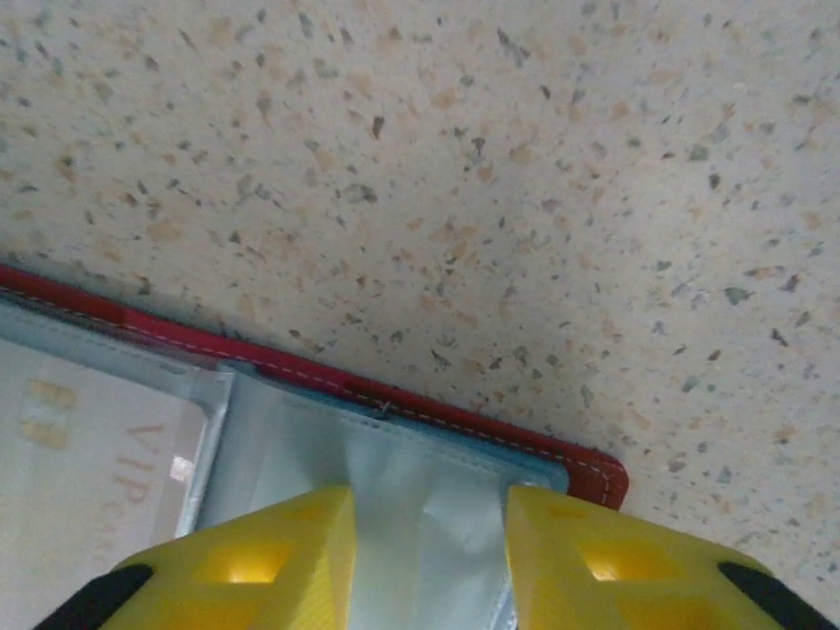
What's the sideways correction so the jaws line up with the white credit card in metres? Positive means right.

-0.058

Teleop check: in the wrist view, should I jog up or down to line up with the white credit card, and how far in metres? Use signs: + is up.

0.013

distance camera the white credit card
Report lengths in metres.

0.089

